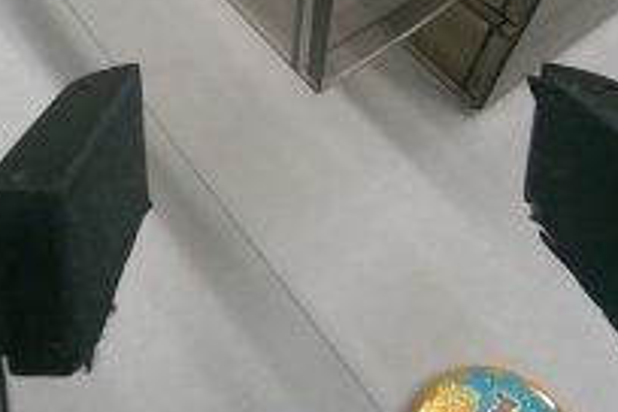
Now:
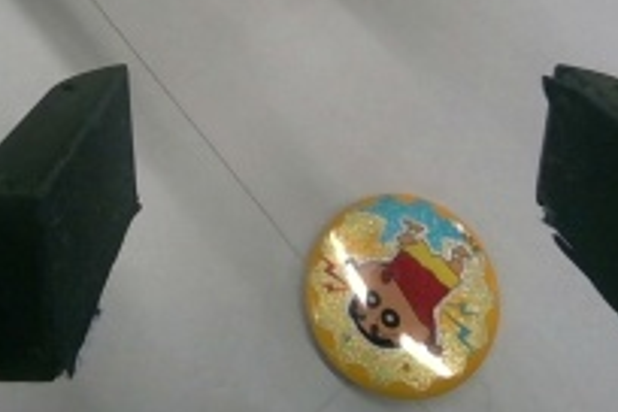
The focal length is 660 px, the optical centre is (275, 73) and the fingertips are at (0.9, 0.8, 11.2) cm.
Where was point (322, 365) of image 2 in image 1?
out of view
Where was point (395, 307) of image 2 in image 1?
out of view
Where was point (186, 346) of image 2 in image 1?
out of view
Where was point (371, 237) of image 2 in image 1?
[466, 411]
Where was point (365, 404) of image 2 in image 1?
out of view
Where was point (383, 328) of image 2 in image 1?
out of view
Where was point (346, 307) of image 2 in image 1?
out of view
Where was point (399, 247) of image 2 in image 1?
out of view
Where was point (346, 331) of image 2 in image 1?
out of view
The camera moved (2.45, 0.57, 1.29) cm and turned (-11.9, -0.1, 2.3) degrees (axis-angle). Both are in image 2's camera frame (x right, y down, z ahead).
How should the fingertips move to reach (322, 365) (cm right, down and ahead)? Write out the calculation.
Same point in image 1: out of view, so can't triangulate
Estimated depth ≈ 14.3 cm
Right of the camera = (x − centre x) × depth ÷ focal length = (322 − 275) × 14.3 ÷ 660 = 1.0 cm
Down from the camera = (y − centre y) × depth ÷ focal length = (365 − 73) × 14.3 ÷ 660 = 6.3 cm
Offset = (right, down, depth) − fingertips = (1.0, 6.3, 14.3) − (0.9, 0.8, 11.2) = (0.1, 5.5, 3.1) cm
Between the fingers? no
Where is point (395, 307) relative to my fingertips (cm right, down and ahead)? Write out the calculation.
Same point in image 1: out of view, so can't triangulate
Estimated depth ≈ 14.3 cm
Right of the camera = (x − centre x) × depth ÷ focal length = (395 − 275) × 14.3 ÷ 660 = 2.6 cm
Down from the camera = (y − centre y) × depth ÷ focal length = (307 − 73) × 14.3 ÷ 660 = 5.1 cm
Offset = (right, down, depth) − fingertips = (2.6, 5.1, 14.3) − (0.9, 0.8, 11.2) = (1.7, 4.3, 3.1) cm
Between the fingers? no
